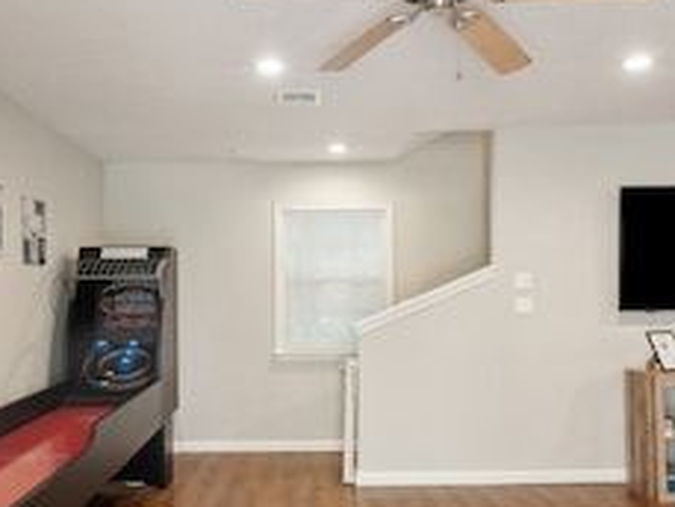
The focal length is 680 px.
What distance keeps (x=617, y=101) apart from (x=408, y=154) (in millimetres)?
1973

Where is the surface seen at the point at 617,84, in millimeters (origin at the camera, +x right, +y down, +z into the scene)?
(1532, -900, 3888)

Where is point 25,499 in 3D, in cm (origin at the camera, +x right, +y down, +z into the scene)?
(-106, 84, 217)

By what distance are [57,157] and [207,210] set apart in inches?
54.7

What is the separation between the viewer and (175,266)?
5.35m

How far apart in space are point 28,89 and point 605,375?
4071 millimetres

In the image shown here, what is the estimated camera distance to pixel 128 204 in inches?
224

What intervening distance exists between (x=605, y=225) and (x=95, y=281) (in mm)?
3543

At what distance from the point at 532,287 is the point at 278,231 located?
7.04 ft

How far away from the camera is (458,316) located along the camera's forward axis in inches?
184

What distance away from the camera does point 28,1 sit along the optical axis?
272cm

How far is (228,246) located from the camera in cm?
570

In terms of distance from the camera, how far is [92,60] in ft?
11.0

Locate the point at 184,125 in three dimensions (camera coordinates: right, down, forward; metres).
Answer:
(-1.03, -0.81, 4.55)

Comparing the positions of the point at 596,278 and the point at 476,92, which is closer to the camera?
the point at 476,92

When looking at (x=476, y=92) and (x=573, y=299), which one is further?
(x=573, y=299)

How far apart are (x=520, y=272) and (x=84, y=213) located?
3277 mm

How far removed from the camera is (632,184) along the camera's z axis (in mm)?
4789

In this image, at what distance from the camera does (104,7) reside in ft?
9.12

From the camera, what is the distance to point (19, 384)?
394cm
